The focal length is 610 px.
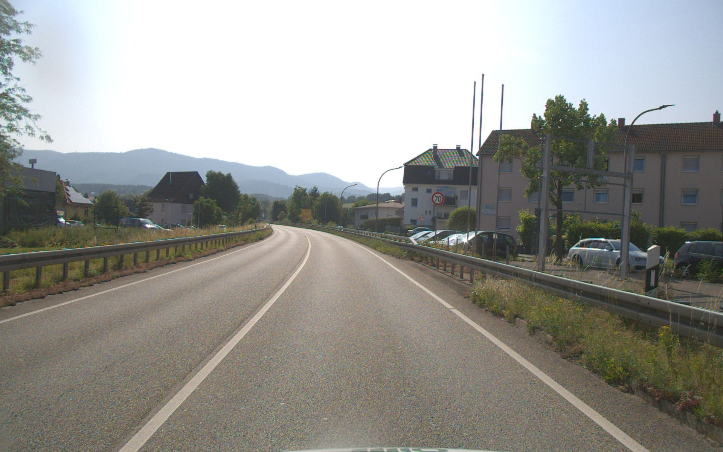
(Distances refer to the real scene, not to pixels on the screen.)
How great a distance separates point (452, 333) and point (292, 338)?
7.45ft

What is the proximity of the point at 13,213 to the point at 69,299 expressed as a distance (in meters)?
35.4

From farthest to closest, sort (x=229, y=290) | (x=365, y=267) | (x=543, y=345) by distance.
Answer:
(x=365, y=267)
(x=229, y=290)
(x=543, y=345)

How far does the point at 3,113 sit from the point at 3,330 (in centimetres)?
3391

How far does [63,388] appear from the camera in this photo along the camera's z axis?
18.7ft

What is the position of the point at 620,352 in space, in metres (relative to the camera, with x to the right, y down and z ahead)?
(2.55, 1.25, 6.12)

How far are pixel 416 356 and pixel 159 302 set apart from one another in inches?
259

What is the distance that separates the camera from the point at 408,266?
22616mm

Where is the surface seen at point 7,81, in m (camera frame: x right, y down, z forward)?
(-20.86, -7.80, 35.22)

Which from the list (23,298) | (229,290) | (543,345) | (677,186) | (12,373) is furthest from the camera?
(677,186)

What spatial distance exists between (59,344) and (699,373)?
7116 mm

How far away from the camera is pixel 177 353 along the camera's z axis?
712cm

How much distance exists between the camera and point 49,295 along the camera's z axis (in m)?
12.6

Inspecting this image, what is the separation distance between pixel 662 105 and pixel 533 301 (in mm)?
19275

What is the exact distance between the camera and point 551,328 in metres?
8.06

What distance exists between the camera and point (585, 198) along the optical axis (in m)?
54.3

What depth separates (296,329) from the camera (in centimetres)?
886

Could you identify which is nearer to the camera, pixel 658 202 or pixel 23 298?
pixel 23 298

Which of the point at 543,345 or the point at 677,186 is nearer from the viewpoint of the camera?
the point at 543,345

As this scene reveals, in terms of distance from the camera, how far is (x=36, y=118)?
34.8 metres

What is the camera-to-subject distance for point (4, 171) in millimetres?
41353

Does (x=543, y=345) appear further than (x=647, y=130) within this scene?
No

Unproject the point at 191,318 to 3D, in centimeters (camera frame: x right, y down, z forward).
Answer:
(-285, 148, 985)
